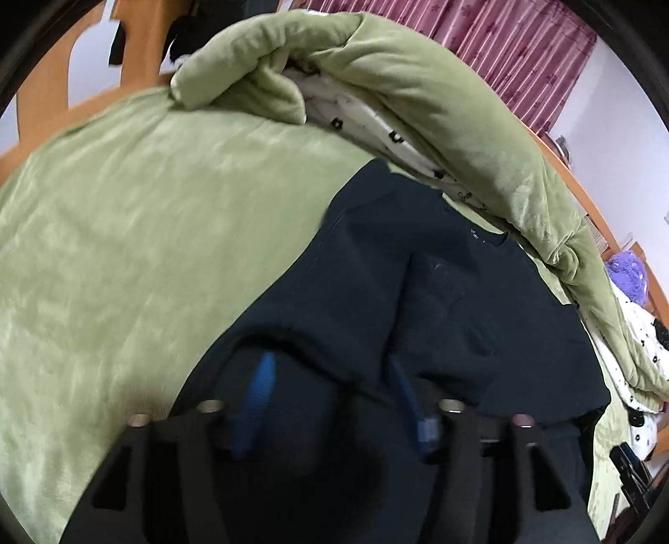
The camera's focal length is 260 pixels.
I'd like the distance from the camera to the point at 279,386. about 0.136 m
i need the depth for the point at 466,422 about 0.062 m
Could you estimate how far the point at 350,478 is from the camera? about 0.116 m
What distance is the point at 257,255 from the camera at? about 0.191 m
how much further is the point at 545,209 than the point at 515,373 from the cam about 0.156 m
